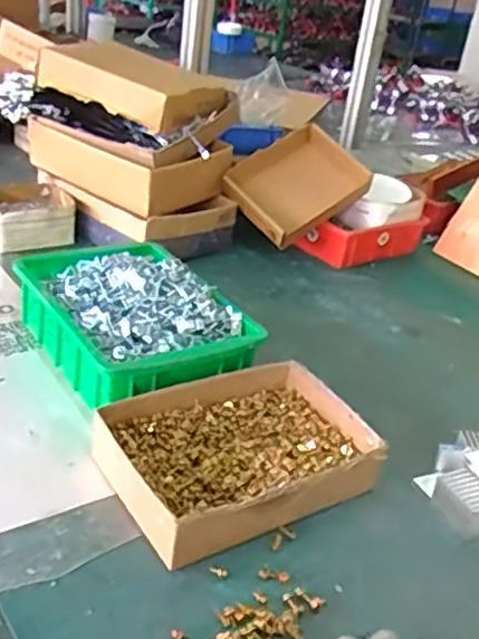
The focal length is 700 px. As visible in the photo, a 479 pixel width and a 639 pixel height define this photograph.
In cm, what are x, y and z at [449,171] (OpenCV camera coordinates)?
(38.8, -27.4, 130.0)

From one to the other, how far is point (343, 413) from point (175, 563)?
210 mm

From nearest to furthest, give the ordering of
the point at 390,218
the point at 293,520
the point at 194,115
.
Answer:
the point at 293,520, the point at 194,115, the point at 390,218

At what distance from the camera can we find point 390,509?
598 mm

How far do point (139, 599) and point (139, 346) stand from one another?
24.1cm

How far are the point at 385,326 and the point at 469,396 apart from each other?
15.9 cm

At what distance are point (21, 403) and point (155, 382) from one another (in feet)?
0.446

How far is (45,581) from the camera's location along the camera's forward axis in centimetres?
47.9

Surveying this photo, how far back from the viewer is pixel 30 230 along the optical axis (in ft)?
3.086

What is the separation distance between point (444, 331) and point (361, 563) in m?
0.429

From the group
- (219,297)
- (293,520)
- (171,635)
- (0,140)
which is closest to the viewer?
(171,635)

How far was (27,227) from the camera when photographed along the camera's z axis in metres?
0.937

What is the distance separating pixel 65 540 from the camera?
513mm

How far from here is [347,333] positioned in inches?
33.68

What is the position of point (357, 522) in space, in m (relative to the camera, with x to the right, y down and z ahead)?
(0.097, 0.166, 0.582)

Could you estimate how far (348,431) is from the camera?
627 mm

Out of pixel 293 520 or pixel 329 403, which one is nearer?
pixel 293 520

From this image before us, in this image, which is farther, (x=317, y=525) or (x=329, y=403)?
(x=329, y=403)

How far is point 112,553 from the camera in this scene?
1.674 feet

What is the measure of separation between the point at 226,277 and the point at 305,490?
469mm

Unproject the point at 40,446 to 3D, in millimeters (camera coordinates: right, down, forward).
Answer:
(-171, 109, 602)

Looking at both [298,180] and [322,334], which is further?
[298,180]

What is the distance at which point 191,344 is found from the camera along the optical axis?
668 mm
